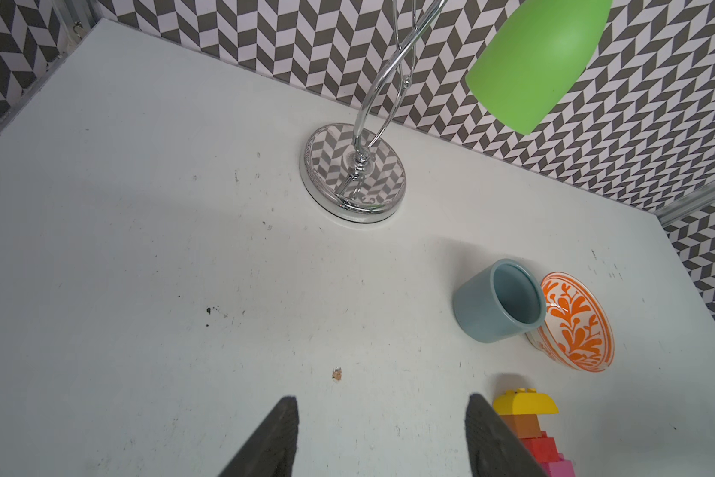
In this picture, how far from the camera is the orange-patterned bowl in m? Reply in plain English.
The distance between the camera and the orange-patterned bowl comes out to 0.385 m.

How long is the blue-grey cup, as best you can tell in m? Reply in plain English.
The overall length of the blue-grey cup works out to 0.097 m.

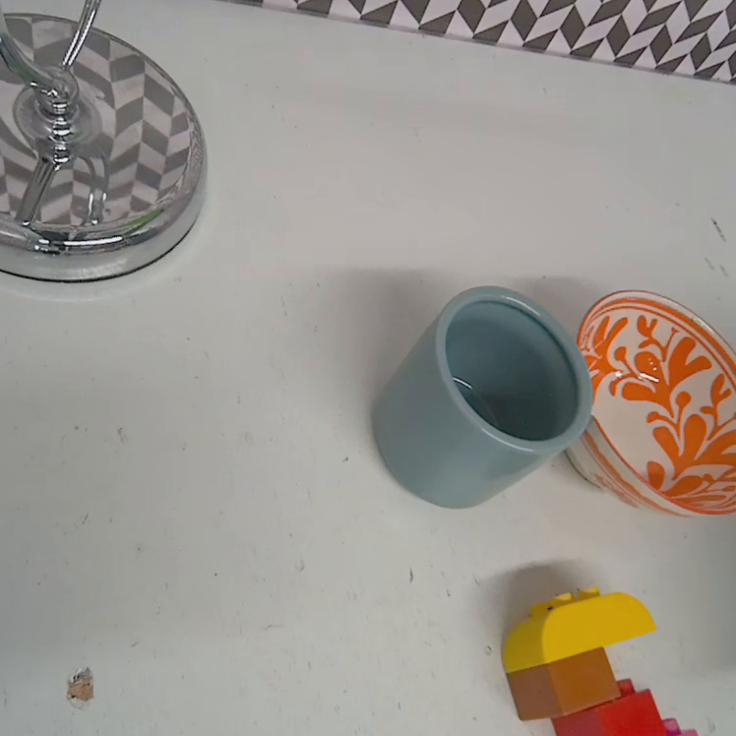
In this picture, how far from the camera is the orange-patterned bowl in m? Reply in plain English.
The distance between the camera and the orange-patterned bowl comes out to 0.366 m.

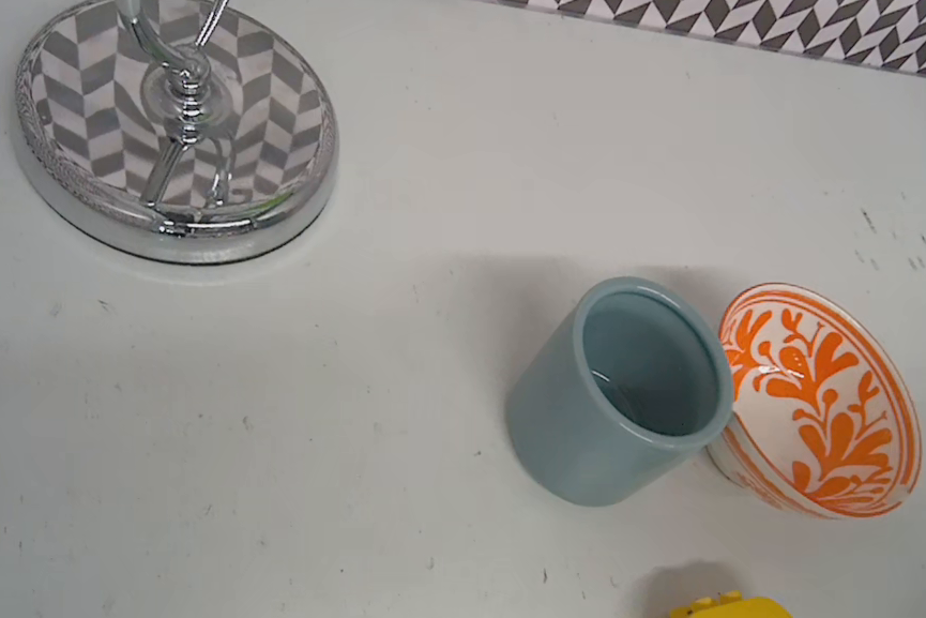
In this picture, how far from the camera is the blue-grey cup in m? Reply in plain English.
The distance between the camera and the blue-grey cup comes out to 0.280 m.

